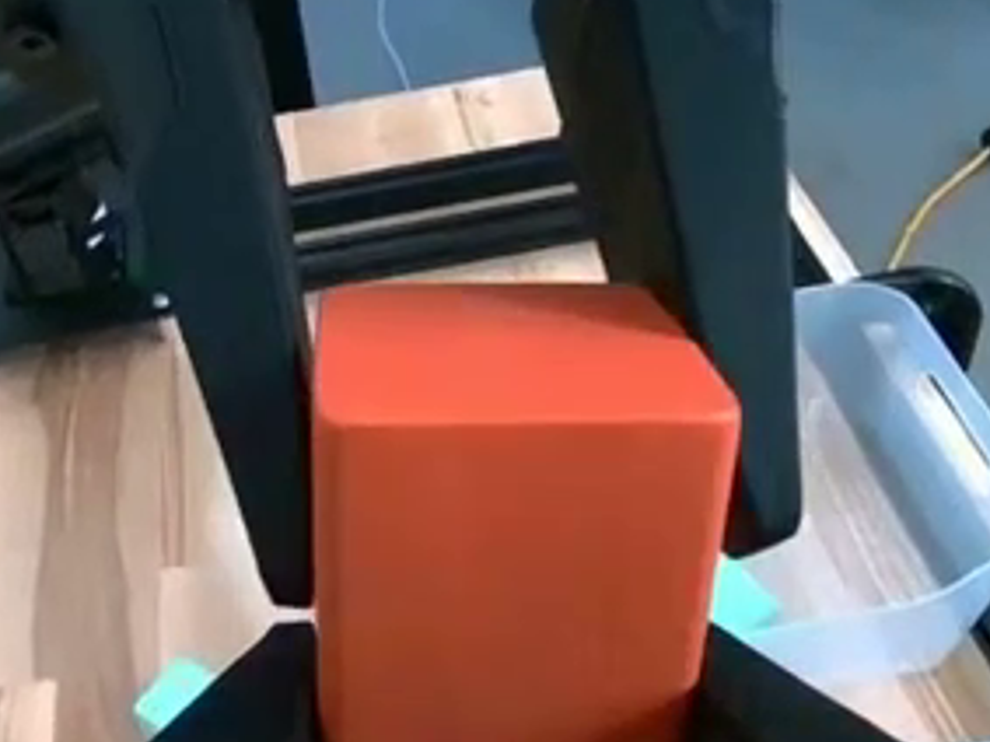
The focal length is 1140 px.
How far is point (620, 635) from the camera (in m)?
0.086
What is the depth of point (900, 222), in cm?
196.3
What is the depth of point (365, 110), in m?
0.768
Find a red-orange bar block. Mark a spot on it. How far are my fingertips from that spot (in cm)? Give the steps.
Where the fingertips would meet: at (483, 664), depth: about 10.9 cm
Red-orange bar block: at (526, 435), depth: about 7.9 cm
Ahead = object depth - fingertip depth = 7.9 - 10.9 = -3.0 cm
Right of the fingertips: about 0.0 cm
Down from the fingertips: about -2.1 cm
Straight-line distance = sqrt(ahead^2 + right^2 + down^2) = sqrt((-3.0)^2 + 0.0^2 + (-2.1)^2) = 3.7 cm
